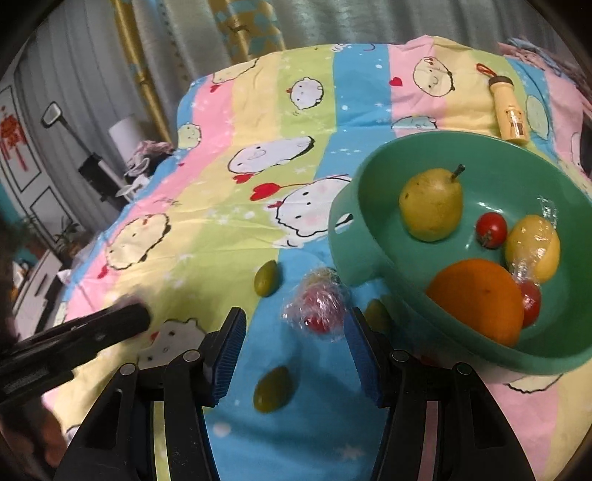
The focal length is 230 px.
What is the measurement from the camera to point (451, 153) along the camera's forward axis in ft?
0.51

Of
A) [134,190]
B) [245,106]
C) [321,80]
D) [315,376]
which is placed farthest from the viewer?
[134,190]

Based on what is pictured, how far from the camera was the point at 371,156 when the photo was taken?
0.14 metres

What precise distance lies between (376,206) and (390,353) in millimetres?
107

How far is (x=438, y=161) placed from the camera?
0.16m

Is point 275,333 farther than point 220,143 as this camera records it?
No

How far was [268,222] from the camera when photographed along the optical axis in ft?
0.80

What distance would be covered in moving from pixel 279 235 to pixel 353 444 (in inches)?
7.39

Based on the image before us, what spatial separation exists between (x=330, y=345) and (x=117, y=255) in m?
0.36

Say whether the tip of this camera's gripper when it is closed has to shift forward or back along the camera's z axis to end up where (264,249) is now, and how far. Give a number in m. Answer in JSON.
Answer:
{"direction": "forward", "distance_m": 0.087}

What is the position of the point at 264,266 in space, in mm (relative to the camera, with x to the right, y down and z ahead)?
(-24, 11, 186)

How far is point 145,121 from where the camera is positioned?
887 millimetres

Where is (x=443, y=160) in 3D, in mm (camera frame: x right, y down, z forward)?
(135, -84, 161)

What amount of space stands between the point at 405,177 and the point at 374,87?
33.5cm

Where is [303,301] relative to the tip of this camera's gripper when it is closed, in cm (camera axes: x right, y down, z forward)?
(0.5, -0.5, 1.5)

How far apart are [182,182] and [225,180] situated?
0.418 ft

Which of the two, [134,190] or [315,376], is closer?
[315,376]

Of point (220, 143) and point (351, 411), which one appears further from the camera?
point (220, 143)

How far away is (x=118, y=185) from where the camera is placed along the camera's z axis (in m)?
1.00

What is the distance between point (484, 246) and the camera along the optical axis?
0.14 meters

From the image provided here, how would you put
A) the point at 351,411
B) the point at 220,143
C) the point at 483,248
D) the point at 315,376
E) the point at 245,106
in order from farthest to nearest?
1. the point at 220,143
2. the point at 245,106
3. the point at 483,248
4. the point at 315,376
5. the point at 351,411

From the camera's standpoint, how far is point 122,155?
0.83m

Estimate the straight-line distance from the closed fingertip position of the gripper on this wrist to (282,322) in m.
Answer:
0.04

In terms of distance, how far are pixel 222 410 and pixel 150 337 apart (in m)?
0.11

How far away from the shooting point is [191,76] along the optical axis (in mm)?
704

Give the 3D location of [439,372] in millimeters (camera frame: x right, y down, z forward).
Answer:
(54, 44, 64)

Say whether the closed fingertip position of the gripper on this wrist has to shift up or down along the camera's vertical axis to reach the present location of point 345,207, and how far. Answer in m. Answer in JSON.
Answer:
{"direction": "up", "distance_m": 0.061}
